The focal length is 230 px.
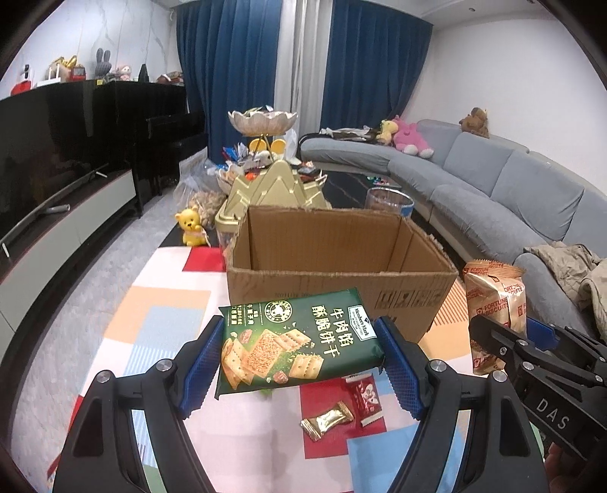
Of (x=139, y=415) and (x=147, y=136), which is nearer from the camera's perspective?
(x=139, y=415)

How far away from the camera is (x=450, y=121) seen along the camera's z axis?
5.941 ft

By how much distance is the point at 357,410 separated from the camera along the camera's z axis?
0.744 ft

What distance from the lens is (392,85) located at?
2026 mm

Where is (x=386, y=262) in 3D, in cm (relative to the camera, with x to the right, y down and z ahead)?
(14.0, 0.9, 36.5)

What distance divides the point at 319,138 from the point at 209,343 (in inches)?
86.29

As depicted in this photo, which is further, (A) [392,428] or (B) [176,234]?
(B) [176,234]

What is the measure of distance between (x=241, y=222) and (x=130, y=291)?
284 mm

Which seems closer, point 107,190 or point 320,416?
point 320,416

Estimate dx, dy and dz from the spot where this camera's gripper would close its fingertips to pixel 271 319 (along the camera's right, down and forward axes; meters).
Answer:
(-0.015, -0.004, -0.017)

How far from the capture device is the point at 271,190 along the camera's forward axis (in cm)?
36.3

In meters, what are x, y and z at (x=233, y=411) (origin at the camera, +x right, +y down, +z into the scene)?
(-0.077, 0.176, 0.217)

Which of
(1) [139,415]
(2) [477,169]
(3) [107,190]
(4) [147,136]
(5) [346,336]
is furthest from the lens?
(2) [477,169]

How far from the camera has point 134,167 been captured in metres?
1.275

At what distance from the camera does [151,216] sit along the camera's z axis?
4.892ft

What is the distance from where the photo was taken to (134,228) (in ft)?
4.382

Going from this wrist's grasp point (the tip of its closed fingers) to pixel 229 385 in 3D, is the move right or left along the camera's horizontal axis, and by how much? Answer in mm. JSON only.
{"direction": "left", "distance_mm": 31}

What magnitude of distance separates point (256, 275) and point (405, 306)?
151 mm

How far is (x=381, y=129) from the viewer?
2.240 meters

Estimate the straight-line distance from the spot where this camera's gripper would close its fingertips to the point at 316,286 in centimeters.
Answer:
6.7

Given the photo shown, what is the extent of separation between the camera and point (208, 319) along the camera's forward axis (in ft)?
1.071

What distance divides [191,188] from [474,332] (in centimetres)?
56.5

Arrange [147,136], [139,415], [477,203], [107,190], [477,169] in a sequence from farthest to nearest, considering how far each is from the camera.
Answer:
[477,169] → [147,136] → [107,190] → [477,203] → [139,415]

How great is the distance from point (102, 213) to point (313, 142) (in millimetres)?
1717

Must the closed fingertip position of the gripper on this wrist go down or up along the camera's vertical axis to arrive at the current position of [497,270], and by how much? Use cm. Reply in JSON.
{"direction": "up", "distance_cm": 2.6}

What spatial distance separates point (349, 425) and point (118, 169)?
196.2cm

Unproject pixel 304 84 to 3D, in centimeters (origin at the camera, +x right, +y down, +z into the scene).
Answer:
(4.2, -191.1, 206.1)
